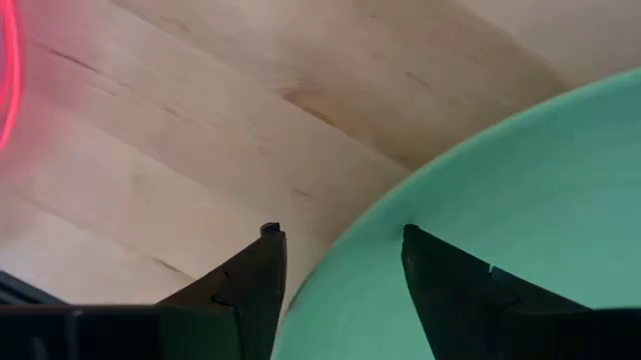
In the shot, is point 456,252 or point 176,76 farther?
point 176,76

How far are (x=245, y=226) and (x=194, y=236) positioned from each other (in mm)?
25

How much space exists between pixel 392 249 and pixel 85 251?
5.66 inches

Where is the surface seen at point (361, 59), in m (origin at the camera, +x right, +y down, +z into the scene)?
(0.014, -0.040, 0.106)

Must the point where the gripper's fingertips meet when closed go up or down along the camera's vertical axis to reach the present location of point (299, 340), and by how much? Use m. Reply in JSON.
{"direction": "down", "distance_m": 0.046}

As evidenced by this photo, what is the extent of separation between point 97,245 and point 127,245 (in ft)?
0.054

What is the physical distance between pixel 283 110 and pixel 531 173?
8.3 centimetres

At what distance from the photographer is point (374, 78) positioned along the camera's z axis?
108 mm

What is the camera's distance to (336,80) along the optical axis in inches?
4.30

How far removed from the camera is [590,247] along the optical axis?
0.111 metres

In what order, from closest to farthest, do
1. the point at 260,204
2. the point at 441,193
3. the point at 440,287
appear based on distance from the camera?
the point at 440,287 < the point at 441,193 < the point at 260,204

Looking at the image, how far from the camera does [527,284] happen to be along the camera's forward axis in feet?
0.219

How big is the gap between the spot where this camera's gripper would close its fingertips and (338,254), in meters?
0.009

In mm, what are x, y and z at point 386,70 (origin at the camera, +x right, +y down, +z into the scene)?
(22, -37, 106)

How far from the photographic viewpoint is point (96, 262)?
0.156 metres

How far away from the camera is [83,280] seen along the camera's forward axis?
161 millimetres

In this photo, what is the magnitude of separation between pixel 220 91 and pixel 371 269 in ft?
0.275

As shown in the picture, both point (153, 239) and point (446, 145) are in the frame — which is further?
point (153, 239)

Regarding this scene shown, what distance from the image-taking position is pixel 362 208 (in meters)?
0.125

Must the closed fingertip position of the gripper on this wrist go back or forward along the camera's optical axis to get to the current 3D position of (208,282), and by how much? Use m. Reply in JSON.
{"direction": "back", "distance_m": 0.043}

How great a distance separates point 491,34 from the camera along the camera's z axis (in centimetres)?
9.8

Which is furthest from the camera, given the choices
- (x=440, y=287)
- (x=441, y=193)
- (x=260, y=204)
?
(x=260, y=204)

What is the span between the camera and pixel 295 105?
114 mm

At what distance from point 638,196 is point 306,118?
109 millimetres

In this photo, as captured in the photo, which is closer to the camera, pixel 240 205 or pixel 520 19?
pixel 520 19

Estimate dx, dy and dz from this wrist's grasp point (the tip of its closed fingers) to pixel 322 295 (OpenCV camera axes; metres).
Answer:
(-0.009, 0.024, 0.013)

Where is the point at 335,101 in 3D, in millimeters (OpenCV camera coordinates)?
(5, -28, 112)
